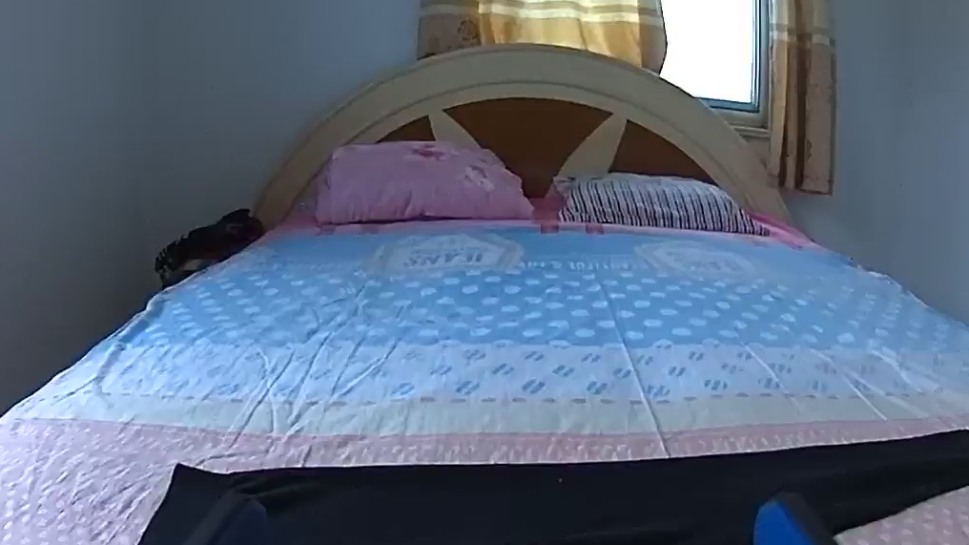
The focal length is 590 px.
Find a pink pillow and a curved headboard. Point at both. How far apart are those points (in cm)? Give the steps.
Pink pillow: pixel (384, 182), depth ~ 152.7 cm
Curved headboard: pixel (549, 110), depth ~ 186.8 cm
Gap across the image ~ 58.6 cm
Depth gap = 186.8 - 152.7 = 34.1 cm
Straight-line distance = sqrt(gap across the image**2 + depth gap**2) = sqrt(58.6**2 + 34.1**2) = 67.8 cm
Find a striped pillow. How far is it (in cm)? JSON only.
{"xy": [623, 196], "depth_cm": 169.6}
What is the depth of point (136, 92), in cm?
172.8
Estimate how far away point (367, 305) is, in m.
0.940
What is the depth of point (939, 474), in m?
0.443
